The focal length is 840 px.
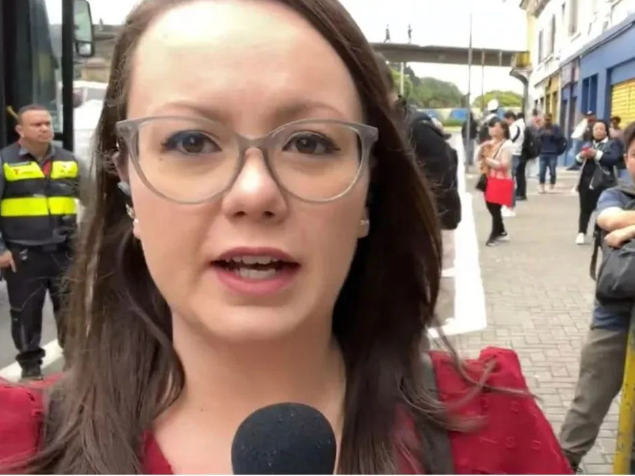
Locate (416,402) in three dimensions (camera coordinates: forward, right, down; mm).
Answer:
(1342, 156, 261)

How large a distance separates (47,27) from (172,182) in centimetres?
569

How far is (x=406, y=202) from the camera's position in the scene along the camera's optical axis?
1405 millimetres

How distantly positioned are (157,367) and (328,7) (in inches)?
25.0

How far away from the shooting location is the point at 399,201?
4.59 feet

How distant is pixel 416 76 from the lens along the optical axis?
466cm

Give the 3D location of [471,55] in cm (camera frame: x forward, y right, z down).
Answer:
(680, 123, -146)

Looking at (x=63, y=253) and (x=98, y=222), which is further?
(x=63, y=253)

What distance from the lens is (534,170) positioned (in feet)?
75.9

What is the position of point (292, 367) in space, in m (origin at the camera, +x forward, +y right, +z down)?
(1.25, -0.04, 0.19)

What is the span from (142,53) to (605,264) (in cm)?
270

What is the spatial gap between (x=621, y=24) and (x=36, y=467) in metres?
18.6

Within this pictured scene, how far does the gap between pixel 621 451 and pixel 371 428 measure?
8.75 ft

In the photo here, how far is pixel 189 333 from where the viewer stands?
127 cm

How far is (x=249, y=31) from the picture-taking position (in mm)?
1119

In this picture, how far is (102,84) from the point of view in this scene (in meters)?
1.48

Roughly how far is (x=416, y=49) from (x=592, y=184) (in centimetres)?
494

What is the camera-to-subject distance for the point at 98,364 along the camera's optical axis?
1398 millimetres

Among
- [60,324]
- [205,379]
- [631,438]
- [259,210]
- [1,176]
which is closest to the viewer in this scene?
[259,210]

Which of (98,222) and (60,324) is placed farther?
(60,324)

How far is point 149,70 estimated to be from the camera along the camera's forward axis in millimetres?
1180

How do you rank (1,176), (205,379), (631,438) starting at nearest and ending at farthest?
(205,379) → (631,438) → (1,176)

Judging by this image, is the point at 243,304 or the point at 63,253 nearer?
the point at 243,304
